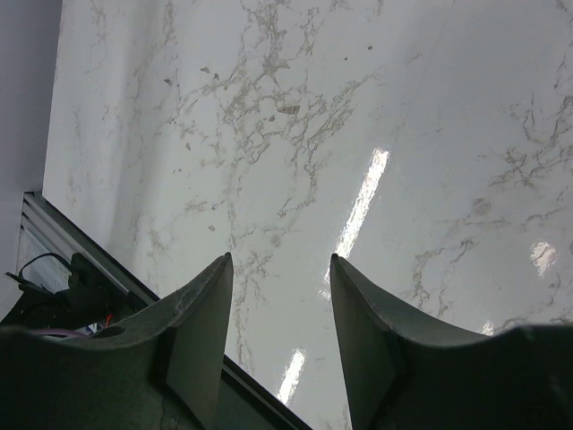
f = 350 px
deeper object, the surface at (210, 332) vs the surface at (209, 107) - the surface at (209, 107)
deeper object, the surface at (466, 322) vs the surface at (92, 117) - the surface at (92, 117)
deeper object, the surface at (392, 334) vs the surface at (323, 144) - the surface at (323, 144)
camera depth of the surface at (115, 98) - 499 millimeters
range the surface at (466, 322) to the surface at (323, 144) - 194 millimeters
